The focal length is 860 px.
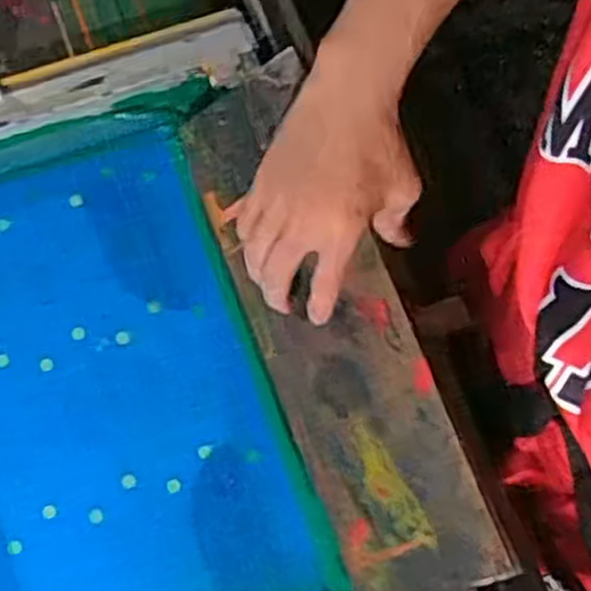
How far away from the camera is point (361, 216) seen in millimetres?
520

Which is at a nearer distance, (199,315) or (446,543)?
(446,543)

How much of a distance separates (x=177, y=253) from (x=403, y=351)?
7.63 inches

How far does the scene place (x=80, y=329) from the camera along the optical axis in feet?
2.056

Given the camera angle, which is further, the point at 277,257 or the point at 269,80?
the point at 269,80

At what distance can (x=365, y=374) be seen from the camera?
56.5 cm

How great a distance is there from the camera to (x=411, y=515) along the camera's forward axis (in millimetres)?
549

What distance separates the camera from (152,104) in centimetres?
66.7

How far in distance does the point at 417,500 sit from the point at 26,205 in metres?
0.356

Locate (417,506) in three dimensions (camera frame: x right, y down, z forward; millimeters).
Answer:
(78, 134, 547)

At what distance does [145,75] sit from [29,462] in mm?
296

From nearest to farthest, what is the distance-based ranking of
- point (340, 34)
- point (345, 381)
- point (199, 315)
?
point (340, 34)
point (345, 381)
point (199, 315)

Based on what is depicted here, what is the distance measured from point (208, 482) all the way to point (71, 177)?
0.251m

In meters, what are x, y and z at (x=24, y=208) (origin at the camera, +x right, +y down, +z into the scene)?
(-0.203, -0.066, 0.644)

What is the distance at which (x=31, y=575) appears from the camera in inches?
23.04

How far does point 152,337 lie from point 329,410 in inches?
5.64

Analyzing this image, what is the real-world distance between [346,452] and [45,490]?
21.1cm

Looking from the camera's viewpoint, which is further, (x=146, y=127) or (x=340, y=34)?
(x=146, y=127)

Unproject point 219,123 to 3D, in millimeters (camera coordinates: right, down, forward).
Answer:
(-56, -126, 628)

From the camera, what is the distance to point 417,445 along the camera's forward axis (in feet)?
1.774

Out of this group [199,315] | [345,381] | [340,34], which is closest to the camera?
[340,34]

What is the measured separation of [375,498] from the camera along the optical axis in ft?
1.852

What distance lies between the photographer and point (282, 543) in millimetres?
592
